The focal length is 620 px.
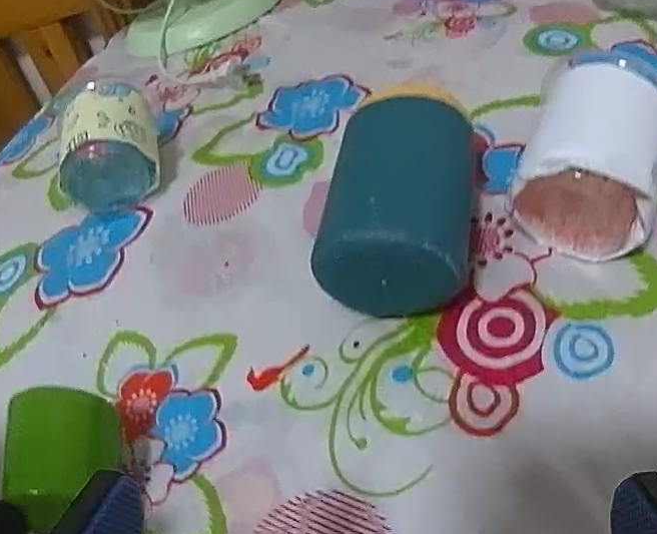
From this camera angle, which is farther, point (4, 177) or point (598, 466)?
point (4, 177)

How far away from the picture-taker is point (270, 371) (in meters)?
0.266

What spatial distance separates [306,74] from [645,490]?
0.411 meters

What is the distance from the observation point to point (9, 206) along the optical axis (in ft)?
1.456

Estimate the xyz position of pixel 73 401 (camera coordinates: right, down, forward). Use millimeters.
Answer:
(-101, 51, 225)

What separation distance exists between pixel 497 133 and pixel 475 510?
0.737 ft

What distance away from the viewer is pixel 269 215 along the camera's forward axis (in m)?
0.342

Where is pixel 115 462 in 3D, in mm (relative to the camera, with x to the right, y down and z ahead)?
(-86, 76, 226)

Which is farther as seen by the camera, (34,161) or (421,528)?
(34,161)

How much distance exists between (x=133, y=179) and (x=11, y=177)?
188 mm

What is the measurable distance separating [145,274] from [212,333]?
0.231 feet

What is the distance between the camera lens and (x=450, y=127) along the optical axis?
277mm

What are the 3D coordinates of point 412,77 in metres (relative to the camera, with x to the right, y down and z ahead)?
(0.057, -0.132, 0.414)

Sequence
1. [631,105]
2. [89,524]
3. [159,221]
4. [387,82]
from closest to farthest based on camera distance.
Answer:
[89,524]
[631,105]
[159,221]
[387,82]

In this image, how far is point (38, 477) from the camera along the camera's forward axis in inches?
7.89

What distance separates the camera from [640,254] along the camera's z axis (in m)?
0.258

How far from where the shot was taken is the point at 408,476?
0.708 feet

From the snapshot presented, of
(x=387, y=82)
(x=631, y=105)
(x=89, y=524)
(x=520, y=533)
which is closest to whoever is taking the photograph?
(x=89, y=524)

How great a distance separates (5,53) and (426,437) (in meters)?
0.910

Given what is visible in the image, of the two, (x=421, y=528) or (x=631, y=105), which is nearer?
(x=421, y=528)

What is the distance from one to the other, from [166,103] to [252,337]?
28.1cm

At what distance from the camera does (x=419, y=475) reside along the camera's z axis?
21.5cm

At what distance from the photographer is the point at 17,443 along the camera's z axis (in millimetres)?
211
